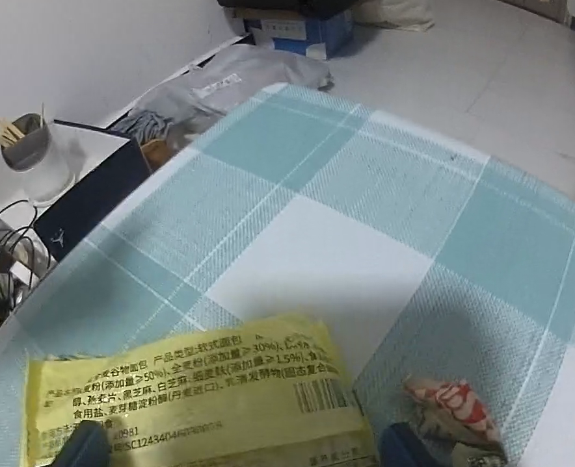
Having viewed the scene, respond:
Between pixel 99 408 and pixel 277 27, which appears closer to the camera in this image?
pixel 99 408

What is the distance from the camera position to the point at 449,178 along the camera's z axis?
0.610 ft

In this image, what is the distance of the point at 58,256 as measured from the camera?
58.6 centimetres

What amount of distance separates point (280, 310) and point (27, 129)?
75.5cm

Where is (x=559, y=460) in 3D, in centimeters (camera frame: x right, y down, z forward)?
(10.1, 7.2, 10.0)

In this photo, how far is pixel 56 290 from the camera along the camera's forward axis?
0.564ft

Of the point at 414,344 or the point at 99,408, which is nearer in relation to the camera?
the point at 99,408

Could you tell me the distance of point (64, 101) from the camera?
2.661ft

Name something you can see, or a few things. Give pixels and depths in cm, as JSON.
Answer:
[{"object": "teal checked tablecloth", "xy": [464, 258], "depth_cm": 15.7}, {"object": "yellow bread wrapper", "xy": [197, 427], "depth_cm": 9.0}]

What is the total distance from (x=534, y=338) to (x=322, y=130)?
0.15 meters

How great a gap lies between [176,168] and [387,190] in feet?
0.37

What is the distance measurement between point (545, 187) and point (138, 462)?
215 millimetres

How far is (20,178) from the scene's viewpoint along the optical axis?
2.114 feet

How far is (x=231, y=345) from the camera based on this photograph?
107 millimetres

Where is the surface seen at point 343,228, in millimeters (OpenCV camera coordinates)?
(24, -3, 173)

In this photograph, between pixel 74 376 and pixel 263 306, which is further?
pixel 263 306

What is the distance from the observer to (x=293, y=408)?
95 mm

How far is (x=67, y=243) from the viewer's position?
595mm
